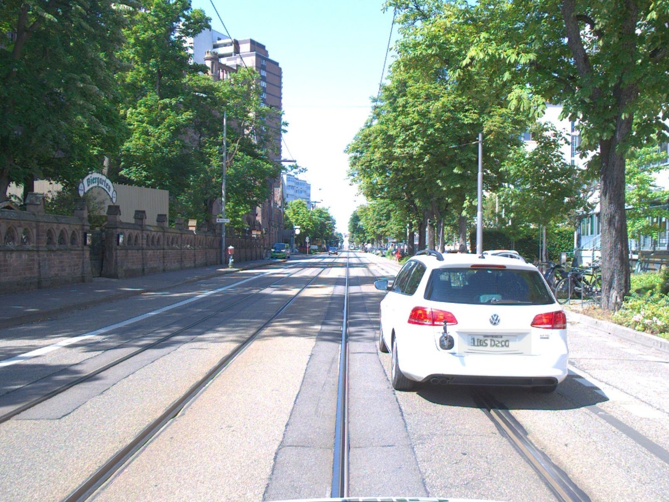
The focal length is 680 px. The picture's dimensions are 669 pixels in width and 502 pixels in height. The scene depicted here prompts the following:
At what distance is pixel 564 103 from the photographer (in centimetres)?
1575

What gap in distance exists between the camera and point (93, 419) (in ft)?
20.0

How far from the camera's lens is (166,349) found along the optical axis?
398 inches

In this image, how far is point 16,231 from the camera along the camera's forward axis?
20130 mm

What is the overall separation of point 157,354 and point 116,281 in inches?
749

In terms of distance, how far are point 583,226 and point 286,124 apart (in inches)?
1030

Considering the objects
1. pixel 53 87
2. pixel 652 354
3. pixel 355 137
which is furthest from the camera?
pixel 355 137

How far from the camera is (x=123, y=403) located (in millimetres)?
6782

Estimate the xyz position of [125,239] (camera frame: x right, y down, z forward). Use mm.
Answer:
(-8878, -453, 29084)

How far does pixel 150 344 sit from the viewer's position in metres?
10.9

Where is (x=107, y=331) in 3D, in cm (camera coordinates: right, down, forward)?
(-417, 141, 1256)

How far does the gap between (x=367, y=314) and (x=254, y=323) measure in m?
3.07

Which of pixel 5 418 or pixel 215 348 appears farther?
pixel 215 348

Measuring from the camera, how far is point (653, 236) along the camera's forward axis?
36198 millimetres

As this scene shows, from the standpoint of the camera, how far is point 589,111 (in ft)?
50.7

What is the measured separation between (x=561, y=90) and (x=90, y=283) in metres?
17.1

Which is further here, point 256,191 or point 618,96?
point 256,191

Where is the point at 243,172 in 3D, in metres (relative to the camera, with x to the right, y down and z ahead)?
(-7.39, -6.05, 55.18)

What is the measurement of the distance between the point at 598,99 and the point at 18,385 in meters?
15.0

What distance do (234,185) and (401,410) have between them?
50043 mm

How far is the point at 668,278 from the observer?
71.3 ft

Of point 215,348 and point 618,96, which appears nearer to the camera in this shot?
point 215,348

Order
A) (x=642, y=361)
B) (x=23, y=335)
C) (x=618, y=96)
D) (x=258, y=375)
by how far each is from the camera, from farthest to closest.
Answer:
(x=618, y=96) → (x=23, y=335) → (x=642, y=361) → (x=258, y=375)
